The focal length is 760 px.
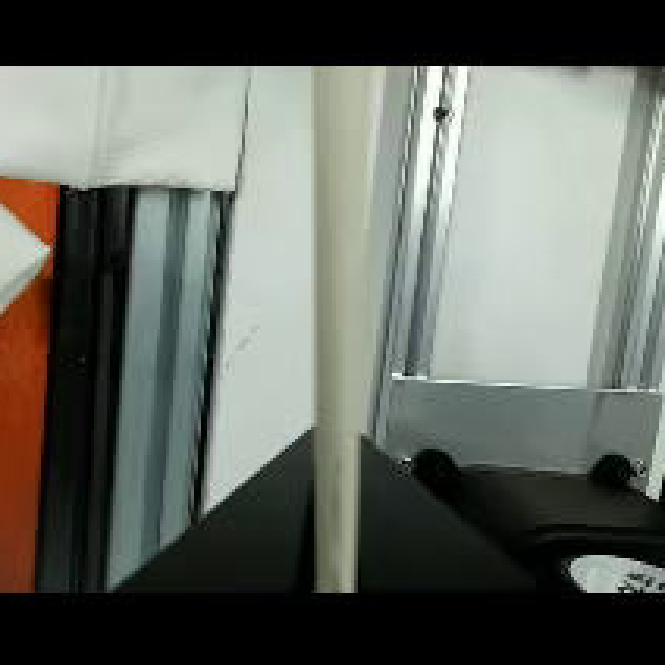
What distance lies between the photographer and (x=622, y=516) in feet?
1.079

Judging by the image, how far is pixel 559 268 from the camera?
0.381 meters

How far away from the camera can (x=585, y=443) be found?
1.262 ft

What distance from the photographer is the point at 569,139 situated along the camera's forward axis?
370mm

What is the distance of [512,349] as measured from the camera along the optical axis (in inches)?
14.97

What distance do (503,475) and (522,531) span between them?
0.062 meters

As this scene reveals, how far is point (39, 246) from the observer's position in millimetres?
295

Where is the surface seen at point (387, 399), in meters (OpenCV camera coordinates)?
(0.025, 0.031, 0.349)

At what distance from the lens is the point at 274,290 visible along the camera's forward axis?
33.3 centimetres

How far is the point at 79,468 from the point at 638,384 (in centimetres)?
27.9

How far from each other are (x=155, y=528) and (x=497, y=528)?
0.495 feet

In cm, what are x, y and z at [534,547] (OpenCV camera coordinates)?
(7.9, 8.4, 29.6)

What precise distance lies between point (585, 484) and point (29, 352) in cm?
26.3

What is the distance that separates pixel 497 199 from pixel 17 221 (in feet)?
0.704

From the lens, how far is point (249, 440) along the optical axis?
0.341 m

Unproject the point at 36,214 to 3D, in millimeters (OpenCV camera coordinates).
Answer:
(-118, -47, 298)

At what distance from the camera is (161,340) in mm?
326

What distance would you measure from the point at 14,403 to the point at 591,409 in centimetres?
27.4
